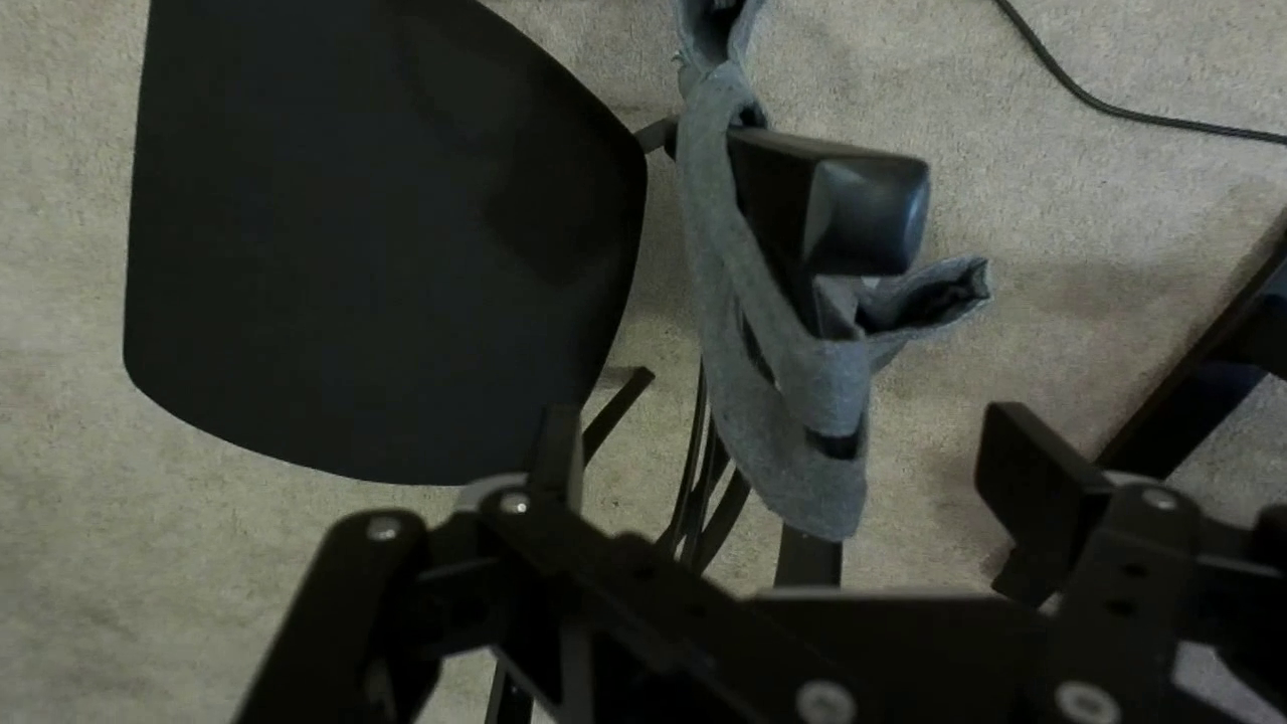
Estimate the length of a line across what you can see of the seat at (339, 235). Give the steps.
Real span ~ 43.4 cm
Edges: (130, 221), (636, 255)
Span in pixels = sqrt((636 - 130)**2 + (255 - 221)**2) = 507 px
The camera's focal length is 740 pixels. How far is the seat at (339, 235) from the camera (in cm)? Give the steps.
Distance = focal length * real span / span in pixels = 740 * 43.4 / 507 = 63.3 cm
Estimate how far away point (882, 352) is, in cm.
44.5
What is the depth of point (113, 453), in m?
1.33
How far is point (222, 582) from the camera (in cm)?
139.6
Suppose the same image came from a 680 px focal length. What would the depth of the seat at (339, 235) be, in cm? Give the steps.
Distance = focal length * real span / span in pixels = 680 * 43.4 / 507 = 58.2 cm
